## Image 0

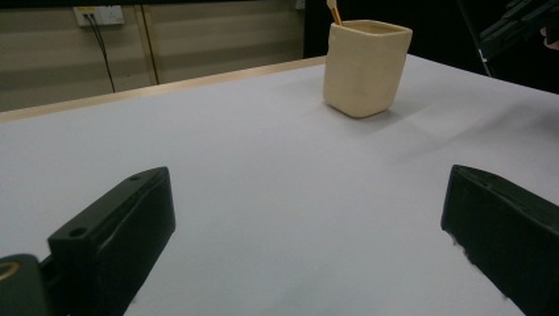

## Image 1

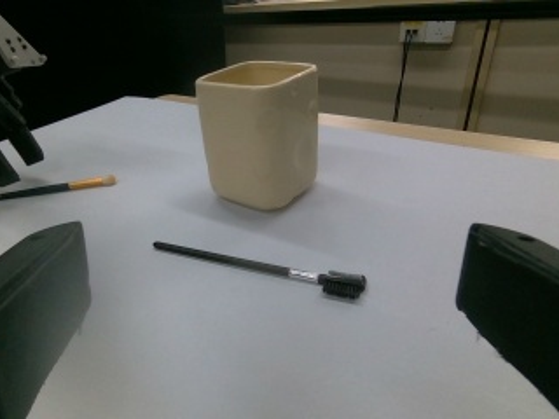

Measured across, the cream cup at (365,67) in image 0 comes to 4.0 inches.
